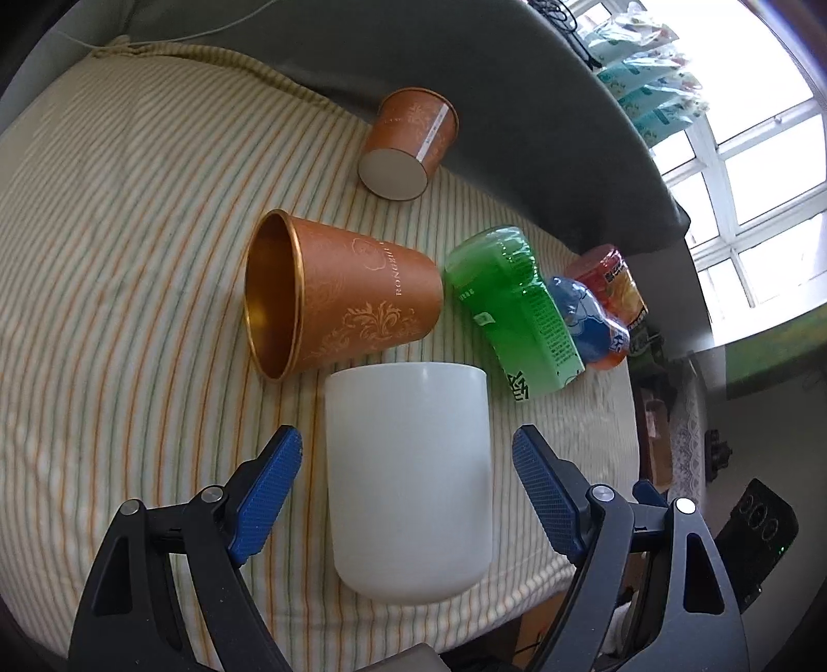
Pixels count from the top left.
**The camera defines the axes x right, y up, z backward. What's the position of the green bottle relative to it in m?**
[0.055, 0.048, -0.201]

